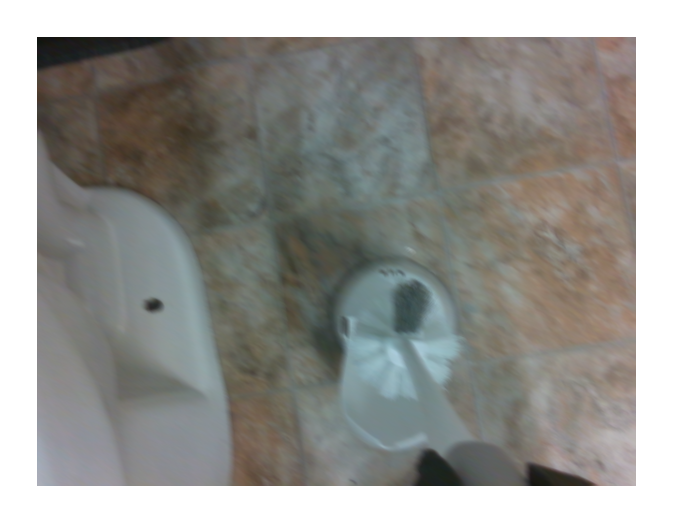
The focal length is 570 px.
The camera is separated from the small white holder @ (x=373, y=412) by 0.47 m.
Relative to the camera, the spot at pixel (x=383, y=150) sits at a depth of 0.64 m.
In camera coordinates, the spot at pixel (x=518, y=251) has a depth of 0.61 m.
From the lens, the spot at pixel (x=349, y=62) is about 0.66 m away.
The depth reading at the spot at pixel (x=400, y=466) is 0.61 m.
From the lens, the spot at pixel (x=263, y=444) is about 0.62 m away.
